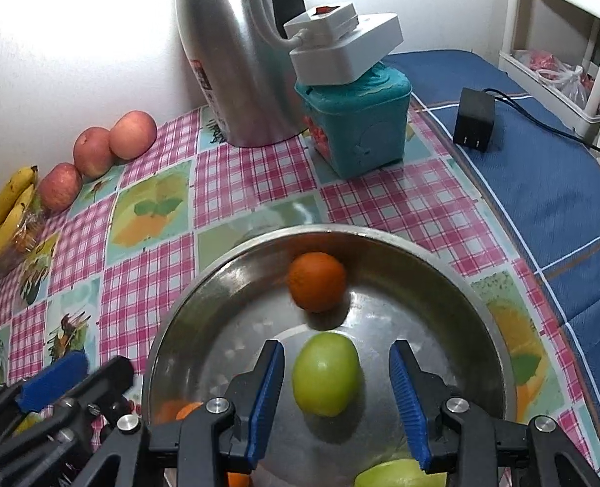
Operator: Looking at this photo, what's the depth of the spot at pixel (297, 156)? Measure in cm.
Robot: 30.2 centimetres
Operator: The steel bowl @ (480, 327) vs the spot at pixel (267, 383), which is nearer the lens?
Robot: The spot at pixel (267, 383)
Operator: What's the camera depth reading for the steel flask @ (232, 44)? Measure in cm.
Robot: 23.2 centimetres
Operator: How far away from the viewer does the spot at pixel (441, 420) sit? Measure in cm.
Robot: 6.2 centimetres
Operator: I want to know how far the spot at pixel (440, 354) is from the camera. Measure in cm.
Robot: 17.0 centimetres
